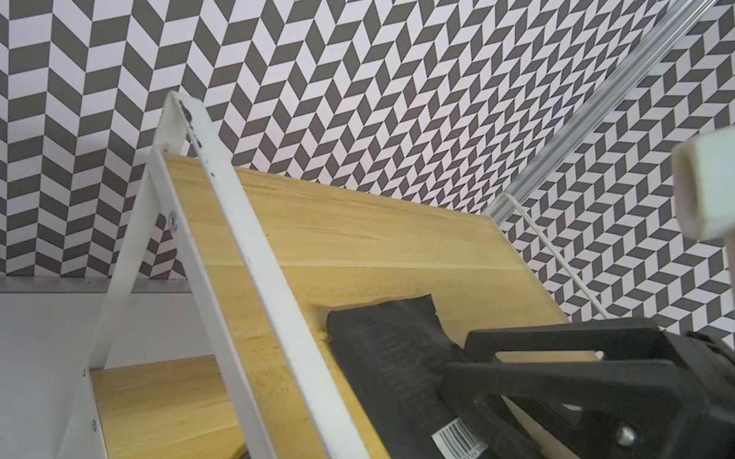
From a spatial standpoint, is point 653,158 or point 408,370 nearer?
point 408,370

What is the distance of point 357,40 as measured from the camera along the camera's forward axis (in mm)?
452

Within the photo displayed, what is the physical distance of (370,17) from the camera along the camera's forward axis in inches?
17.50

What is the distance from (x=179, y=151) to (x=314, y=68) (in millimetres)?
301

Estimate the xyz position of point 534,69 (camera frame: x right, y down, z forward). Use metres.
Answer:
(0.231, -0.205, 0.639)

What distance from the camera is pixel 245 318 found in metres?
0.14

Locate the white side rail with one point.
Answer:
[301,353]

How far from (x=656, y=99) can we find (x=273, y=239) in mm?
768

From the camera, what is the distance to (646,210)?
0.72 meters

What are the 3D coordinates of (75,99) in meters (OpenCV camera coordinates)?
(-0.251, -0.104, 0.337)

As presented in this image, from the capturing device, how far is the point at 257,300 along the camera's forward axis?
5.68 inches

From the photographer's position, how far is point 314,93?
0.47 m

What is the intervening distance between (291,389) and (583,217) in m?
0.78

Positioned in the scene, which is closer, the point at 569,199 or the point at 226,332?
the point at 226,332

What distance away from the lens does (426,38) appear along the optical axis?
1.639ft

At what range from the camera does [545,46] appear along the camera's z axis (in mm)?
616

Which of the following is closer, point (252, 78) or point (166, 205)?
point (166, 205)

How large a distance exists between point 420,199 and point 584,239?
0.31 meters
